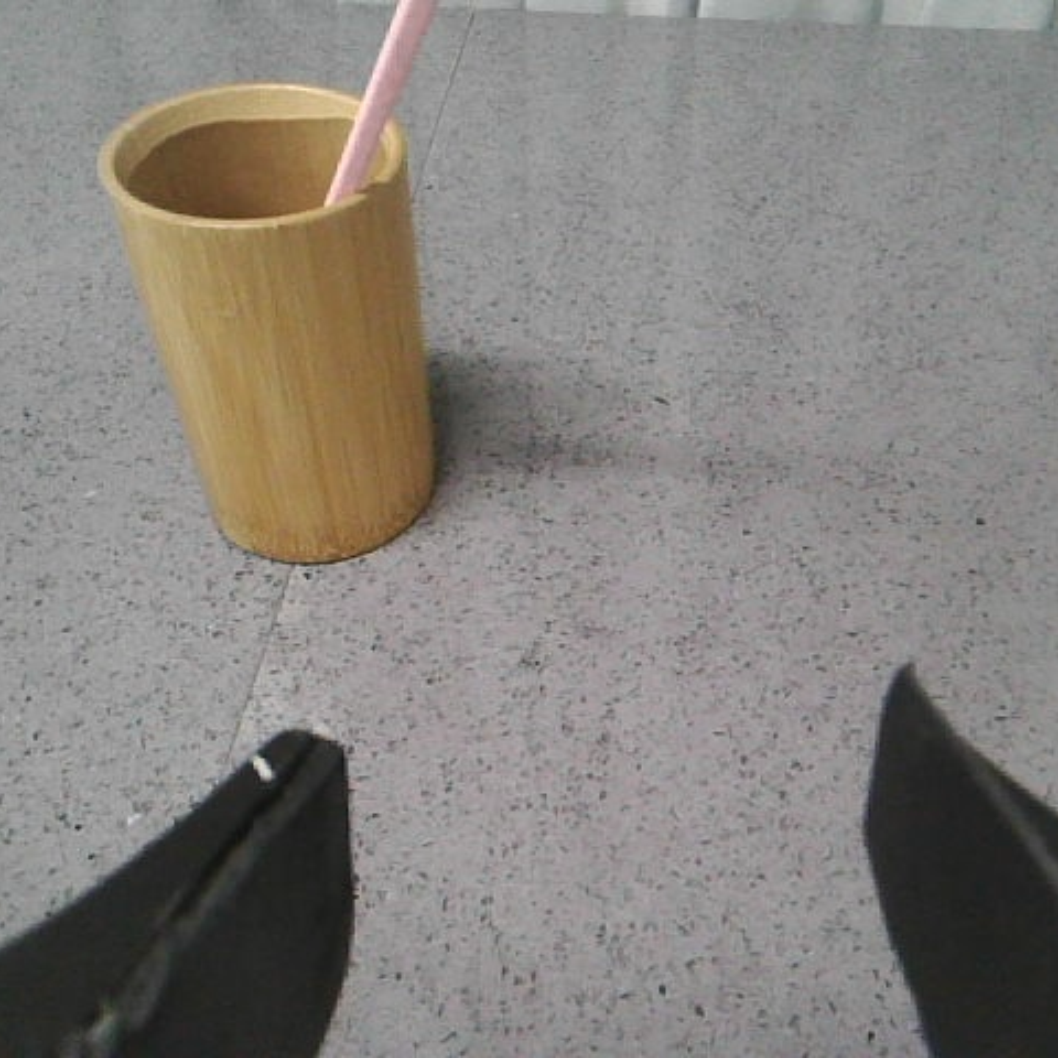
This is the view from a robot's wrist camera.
Q1. teleop here, will the bamboo holder fit between the pads at 100 mm open?
A1. Yes.

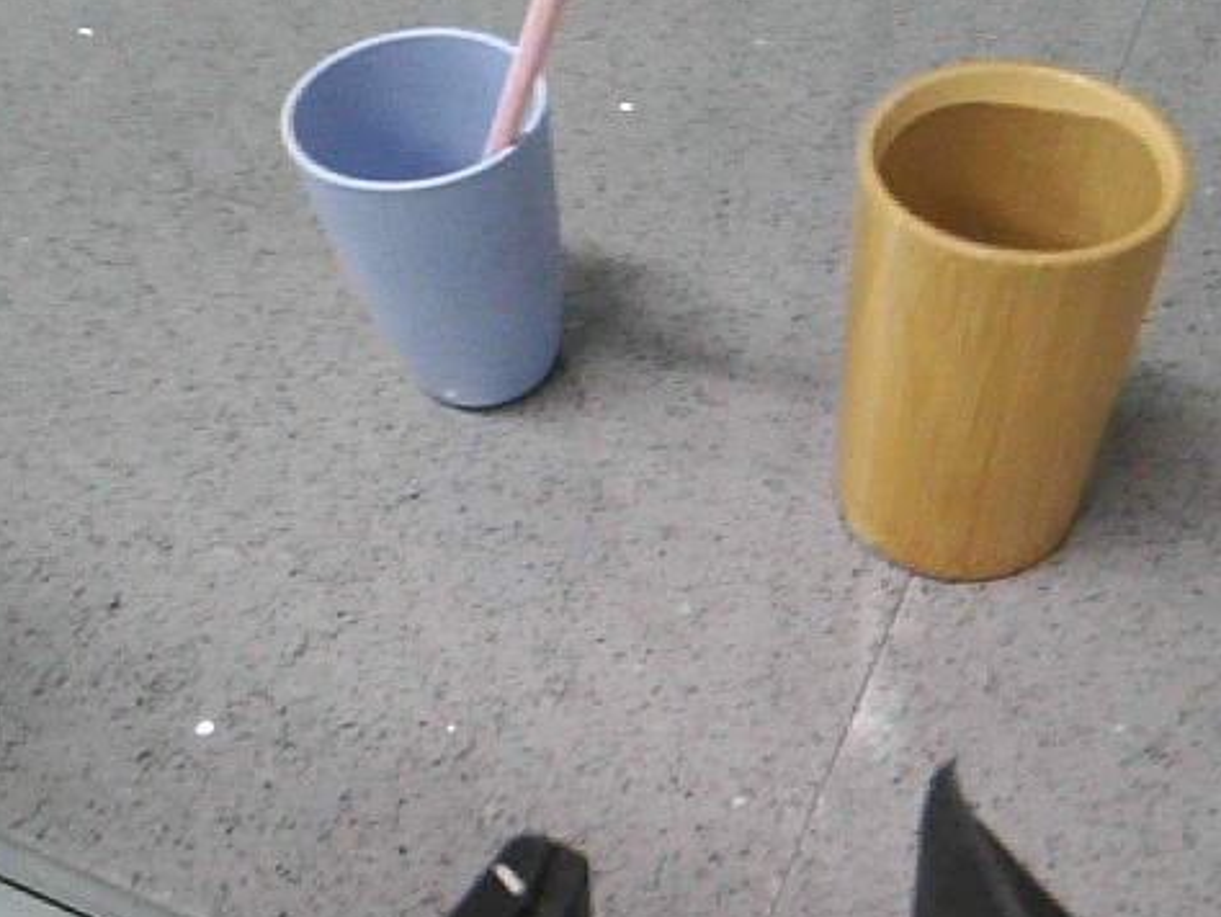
Q2. teleop here, will the blue cup fit between the pads at 200 mm open?
A2. Yes.

